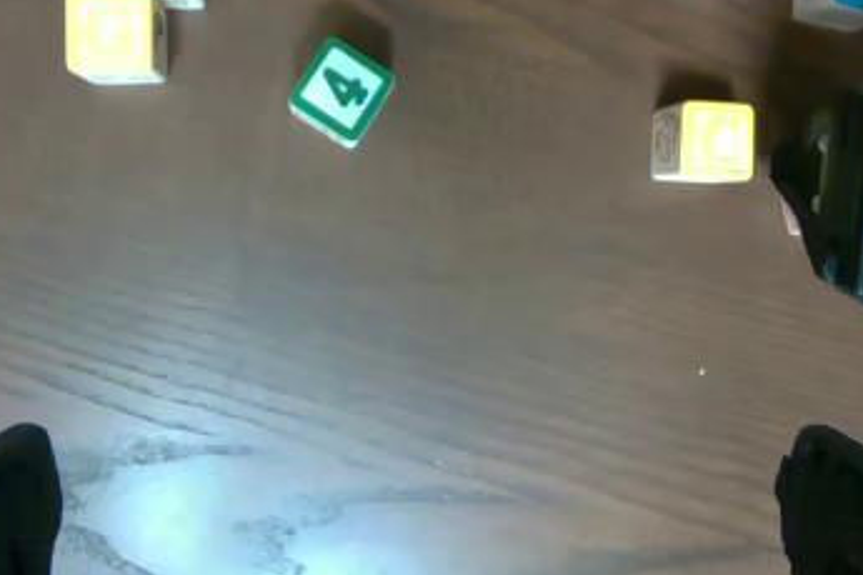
[INFO] the green-lettered block at (338, 96) sideways correction (cm): left 2.7
[INFO] approach-axis distance from the gripper tips to the green-lettered block at (338, 96) (cm): 21.3
